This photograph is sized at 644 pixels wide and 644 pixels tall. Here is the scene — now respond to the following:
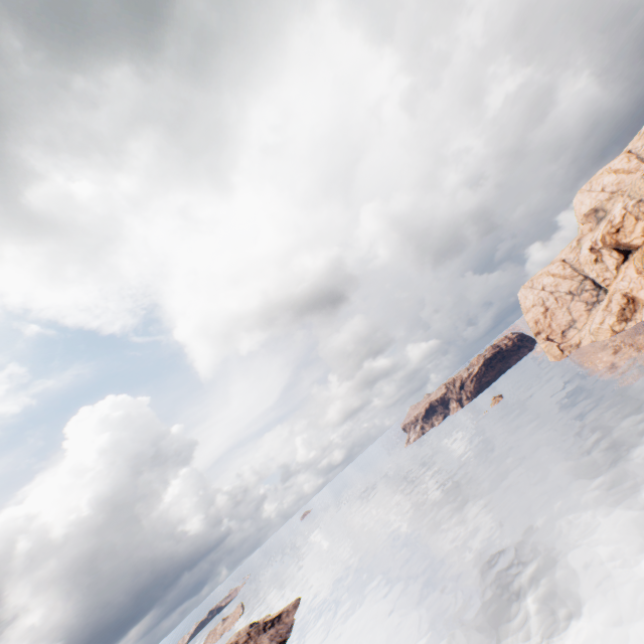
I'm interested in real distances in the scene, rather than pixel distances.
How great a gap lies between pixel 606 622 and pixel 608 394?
5175 centimetres

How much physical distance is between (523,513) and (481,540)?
9175 millimetres

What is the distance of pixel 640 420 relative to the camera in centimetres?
5322

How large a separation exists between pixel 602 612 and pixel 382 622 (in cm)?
4178

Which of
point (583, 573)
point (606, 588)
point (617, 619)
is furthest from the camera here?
point (583, 573)

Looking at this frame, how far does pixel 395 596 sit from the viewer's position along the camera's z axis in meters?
64.0

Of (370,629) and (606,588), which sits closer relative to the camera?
(606,588)

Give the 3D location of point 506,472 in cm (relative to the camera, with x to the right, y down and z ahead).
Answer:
(4200, 3422, 7325)

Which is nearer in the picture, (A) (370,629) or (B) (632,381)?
(A) (370,629)

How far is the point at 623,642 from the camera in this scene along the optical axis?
1128 inches

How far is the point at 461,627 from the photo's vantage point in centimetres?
4431

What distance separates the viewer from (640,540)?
35.5 m

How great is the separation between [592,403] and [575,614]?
50817 millimetres

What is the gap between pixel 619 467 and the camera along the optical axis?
156ft

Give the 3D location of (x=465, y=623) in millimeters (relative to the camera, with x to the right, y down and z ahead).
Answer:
(19761, 41532, 44375)

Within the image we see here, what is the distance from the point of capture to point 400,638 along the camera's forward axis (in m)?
51.9

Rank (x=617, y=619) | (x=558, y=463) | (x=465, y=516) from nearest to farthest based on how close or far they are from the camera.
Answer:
(x=617, y=619)
(x=558, y=463)
(x=465, y=516)

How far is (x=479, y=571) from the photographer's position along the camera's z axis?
51438mm

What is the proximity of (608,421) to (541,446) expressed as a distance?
15.1 meters

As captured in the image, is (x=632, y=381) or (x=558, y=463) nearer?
(x=558, y=463)

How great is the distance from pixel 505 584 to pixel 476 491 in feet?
111

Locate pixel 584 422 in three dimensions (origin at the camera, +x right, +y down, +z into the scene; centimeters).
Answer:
(5388, 2058, 6619)

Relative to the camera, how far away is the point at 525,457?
2854 inches
